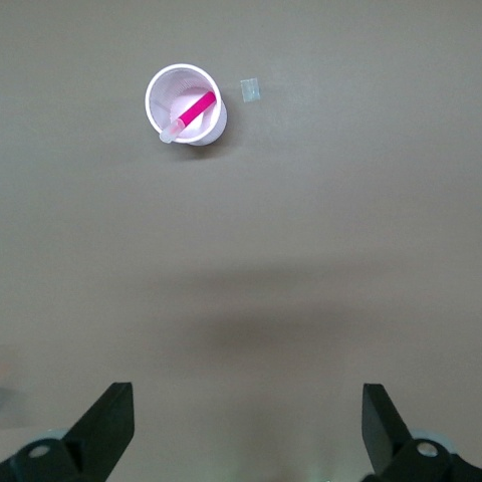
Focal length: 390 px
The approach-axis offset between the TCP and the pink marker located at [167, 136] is 30 cm.
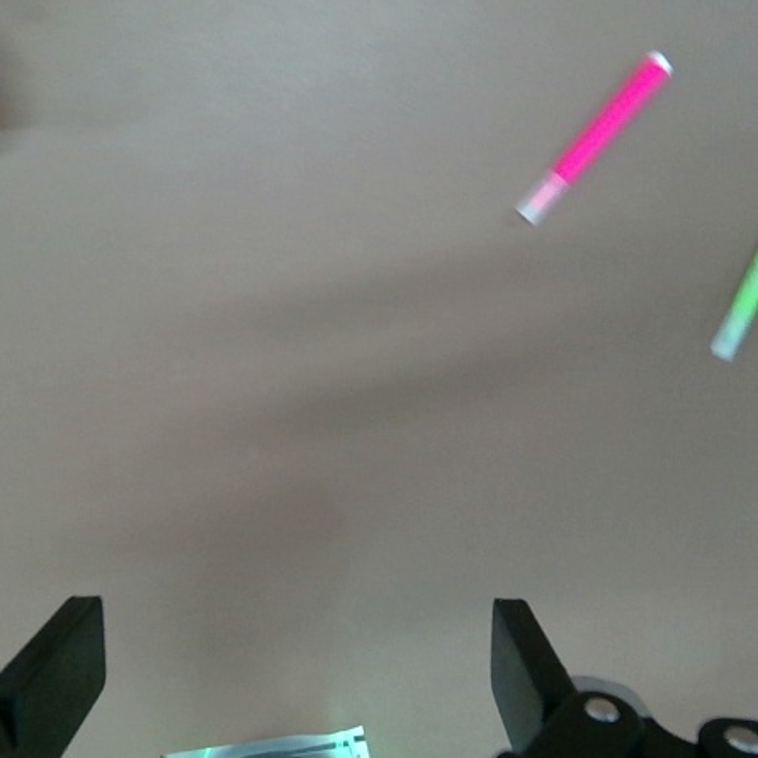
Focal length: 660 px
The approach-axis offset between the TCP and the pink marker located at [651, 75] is 29 cm.
